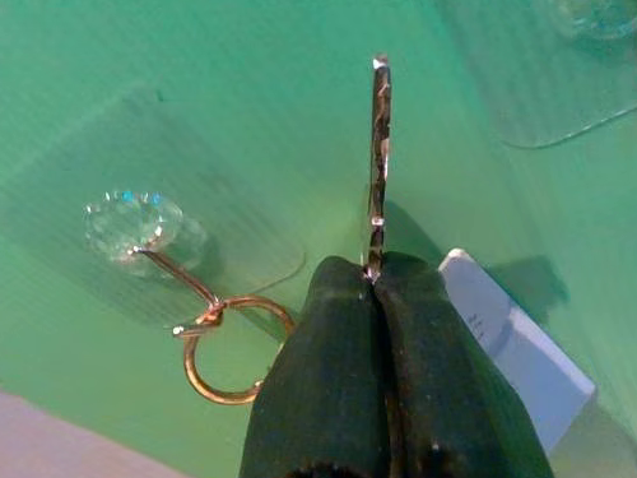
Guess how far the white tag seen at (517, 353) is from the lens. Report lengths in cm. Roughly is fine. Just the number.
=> 13
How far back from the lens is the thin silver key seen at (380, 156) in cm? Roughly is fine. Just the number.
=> 8
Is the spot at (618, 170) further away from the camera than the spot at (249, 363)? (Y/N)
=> N.
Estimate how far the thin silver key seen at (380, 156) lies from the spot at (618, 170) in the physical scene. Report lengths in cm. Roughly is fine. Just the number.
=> 5
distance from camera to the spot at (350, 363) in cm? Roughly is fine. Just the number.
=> 7
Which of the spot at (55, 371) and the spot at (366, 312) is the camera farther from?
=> spot at (55, 371)
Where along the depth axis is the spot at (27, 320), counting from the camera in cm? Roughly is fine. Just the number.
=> 13
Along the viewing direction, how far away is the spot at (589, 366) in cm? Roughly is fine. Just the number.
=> 14
